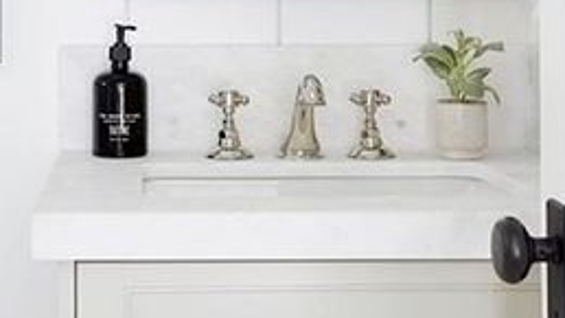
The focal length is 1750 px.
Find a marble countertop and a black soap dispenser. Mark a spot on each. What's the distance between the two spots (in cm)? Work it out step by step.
Marble countertop: at (279, 211), depth ≈ 222.0 cm
Black soap dispenser: at (119, 106), depth ≈ 265.4 cm
Gap in the image plane ≈ 22.5 cm
Depth gap = 265.4 − 222.0 = 43.4 cm
Total distance = √(gap in the image plane² + depth gap²) = √(22.5² + 43.4²) = 48.9 cm
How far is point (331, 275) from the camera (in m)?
2.230
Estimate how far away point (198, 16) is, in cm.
274.8
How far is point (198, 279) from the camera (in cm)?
223.1
